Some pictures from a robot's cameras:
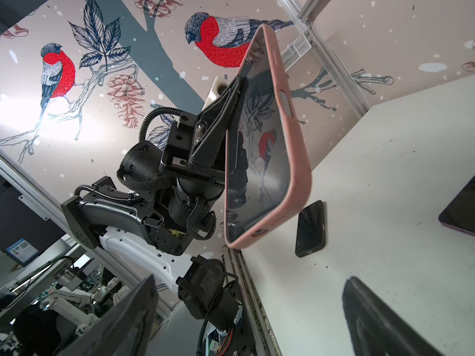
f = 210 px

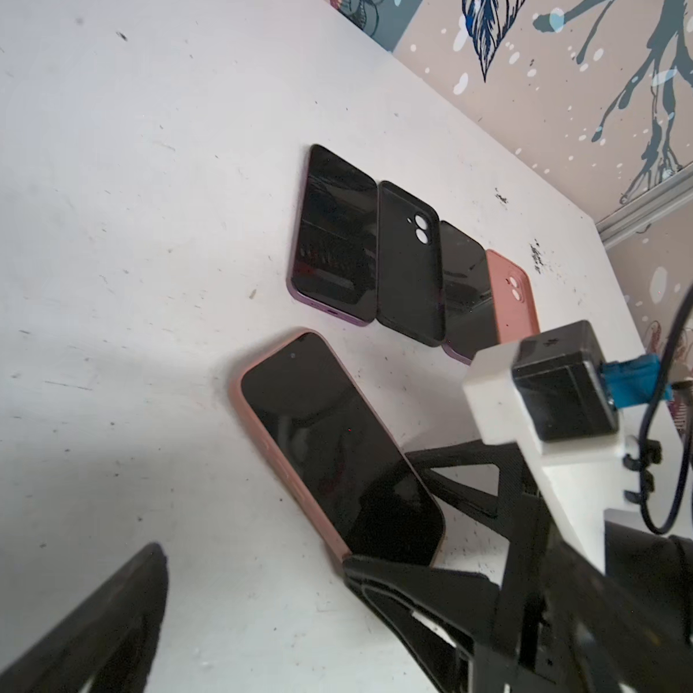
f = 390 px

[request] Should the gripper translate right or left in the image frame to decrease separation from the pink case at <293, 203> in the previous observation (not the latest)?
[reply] right
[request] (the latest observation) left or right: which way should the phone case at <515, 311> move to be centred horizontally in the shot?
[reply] left
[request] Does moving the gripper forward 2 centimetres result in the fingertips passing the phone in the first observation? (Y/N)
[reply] N
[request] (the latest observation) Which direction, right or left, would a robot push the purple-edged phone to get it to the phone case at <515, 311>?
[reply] right
